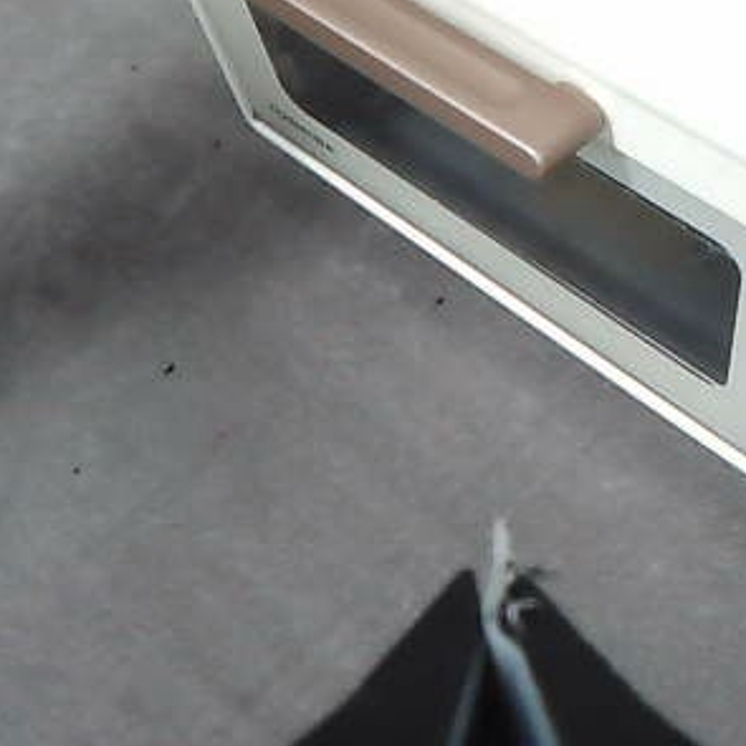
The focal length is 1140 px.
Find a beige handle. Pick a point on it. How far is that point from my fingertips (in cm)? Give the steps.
Where the fingertips would meet: at (494, 598), depth ≈ 13.4 cm
Beige handle: at (529, 122), depth ≈ 29.8 cm
Forward = object depth − fingertip depth = 29.8 − 13.4 = 16.4 cm
Right of the fingertips ≈ 0.9 cm
Down from the fingertips ≈ -9.3 cm
Total distance = √(forward² + right² + down²) = √(16.4² + 0.9² + (-9.3)²) = 18.9 cm
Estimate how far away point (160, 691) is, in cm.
43.5
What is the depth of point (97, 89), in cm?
57.9
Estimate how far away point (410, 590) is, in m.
0.443
